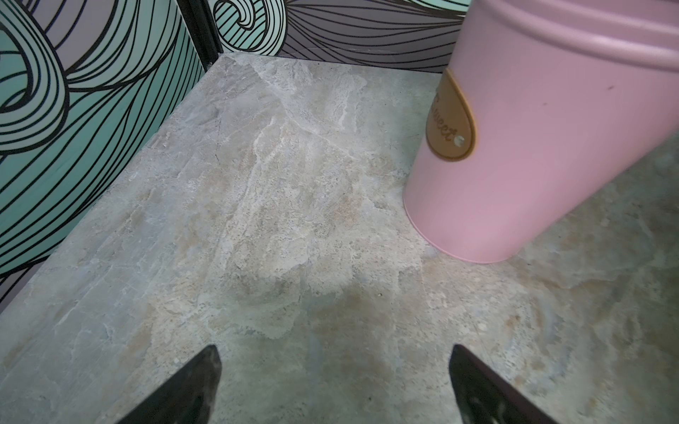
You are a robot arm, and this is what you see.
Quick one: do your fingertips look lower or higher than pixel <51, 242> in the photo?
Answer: lower
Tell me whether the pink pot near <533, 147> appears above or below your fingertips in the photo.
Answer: above
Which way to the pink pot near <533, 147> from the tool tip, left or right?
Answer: right
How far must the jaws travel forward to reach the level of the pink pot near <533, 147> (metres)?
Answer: approx. 0.044 meters
